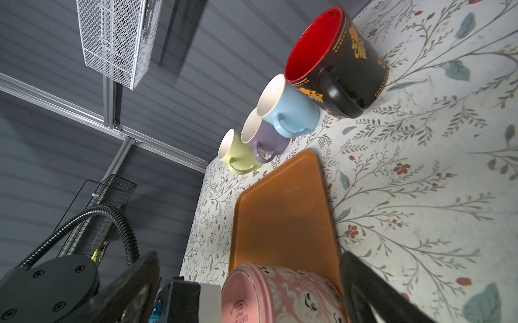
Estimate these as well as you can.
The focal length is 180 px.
If the green mug seen at (x=234, y=153) and the black mug seen at (x=337, y=70) were both pushed rightward across the camera's view, which of the black mug seen at (x=337, y=70) or the green mug seen at (x=234, y=153) would be in the lead?
A: the black mug B: the green mug
=> A
Sorting the green mug seen at (x=234, y=153) and the black mug seen at (x=337, y=70) by pixel x in ascending order, which comes first, the black mug seen at (x=337, y=70) or the green mug seen at (x=234, y=153)?
A: the green mug B: the black mug
=> A
If detections are sorted by top-left-origin y in descending order, which comes first, the black mug seen at (x=337, y=70) or the pink mug seen at (x=267, y=294)?
A: the pink mug B: the black mug
=> A
If you spun the picture half a turn, which of the black mug seen at (x=337, y=70) or the pink mug seen at (x=267, y=294) would sit higher in the frame?
A: the pink mug B: the black mug
=> A
